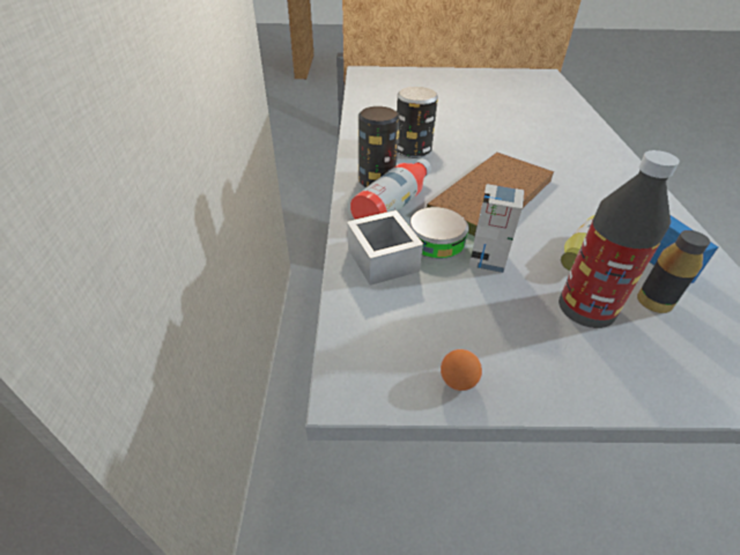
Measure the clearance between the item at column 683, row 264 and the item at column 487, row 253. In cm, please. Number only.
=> 17
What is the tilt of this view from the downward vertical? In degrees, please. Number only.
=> 47
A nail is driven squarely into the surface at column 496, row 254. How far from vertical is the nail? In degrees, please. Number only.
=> 90
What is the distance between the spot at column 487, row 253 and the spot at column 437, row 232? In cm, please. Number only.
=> 7
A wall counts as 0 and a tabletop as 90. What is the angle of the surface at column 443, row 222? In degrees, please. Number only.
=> 90
